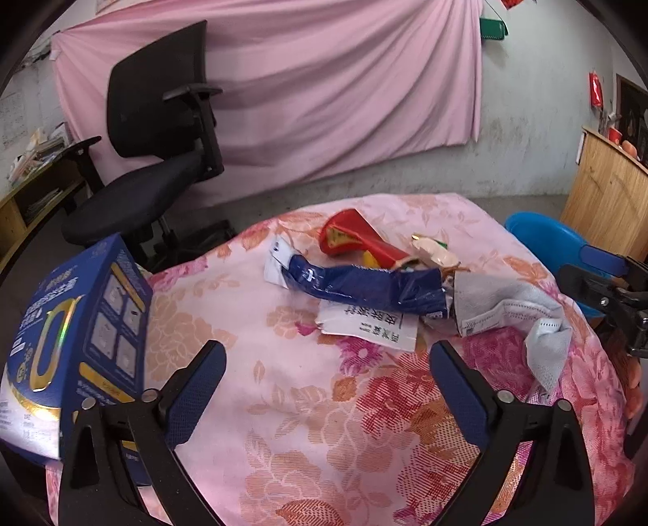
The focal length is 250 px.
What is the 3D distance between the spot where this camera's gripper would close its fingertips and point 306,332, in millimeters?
39

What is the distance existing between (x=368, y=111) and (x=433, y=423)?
1.062 metres

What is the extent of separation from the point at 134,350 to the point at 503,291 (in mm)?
275

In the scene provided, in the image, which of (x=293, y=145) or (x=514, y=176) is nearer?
(x=293, y=145)

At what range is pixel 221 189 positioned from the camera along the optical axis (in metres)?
0.926

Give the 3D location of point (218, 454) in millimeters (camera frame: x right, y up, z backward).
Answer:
(-61, -104, -104)

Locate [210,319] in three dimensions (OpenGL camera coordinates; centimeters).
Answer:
(-8.9, -3.7, -17.8)

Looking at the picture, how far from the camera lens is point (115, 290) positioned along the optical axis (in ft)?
0.454

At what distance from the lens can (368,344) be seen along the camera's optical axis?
0.157 m

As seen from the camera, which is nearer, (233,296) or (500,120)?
(233,296)

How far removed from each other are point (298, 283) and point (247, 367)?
0.069 m

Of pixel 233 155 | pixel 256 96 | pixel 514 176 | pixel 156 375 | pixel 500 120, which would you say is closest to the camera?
pixel 156 375

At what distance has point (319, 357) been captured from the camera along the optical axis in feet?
0.498

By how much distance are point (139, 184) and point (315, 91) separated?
707 mm

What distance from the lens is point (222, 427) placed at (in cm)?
11.6

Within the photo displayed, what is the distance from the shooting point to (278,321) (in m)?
0.176

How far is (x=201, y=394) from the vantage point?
8.0 cm

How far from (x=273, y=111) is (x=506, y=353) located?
0.991 metres

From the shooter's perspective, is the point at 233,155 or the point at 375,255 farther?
the point at 233,155

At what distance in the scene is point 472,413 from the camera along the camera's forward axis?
0.204ft

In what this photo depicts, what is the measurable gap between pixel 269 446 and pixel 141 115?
3.219 feet

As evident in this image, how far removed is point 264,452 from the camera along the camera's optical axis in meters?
0.106

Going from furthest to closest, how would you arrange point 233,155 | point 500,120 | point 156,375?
point 500,120 > point 233,155 > point 156,375

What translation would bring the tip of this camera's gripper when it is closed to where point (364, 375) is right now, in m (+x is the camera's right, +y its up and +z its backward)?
(0.024, -0.027, -0.008)

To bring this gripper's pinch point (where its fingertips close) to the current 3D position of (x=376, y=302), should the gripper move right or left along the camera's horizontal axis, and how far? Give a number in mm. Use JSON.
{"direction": "right", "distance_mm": 32}

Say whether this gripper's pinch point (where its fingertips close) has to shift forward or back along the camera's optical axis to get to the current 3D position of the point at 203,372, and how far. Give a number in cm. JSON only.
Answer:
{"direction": "back", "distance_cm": 4.7}

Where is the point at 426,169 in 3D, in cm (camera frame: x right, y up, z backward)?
(54.4, 55.2, -117.1)
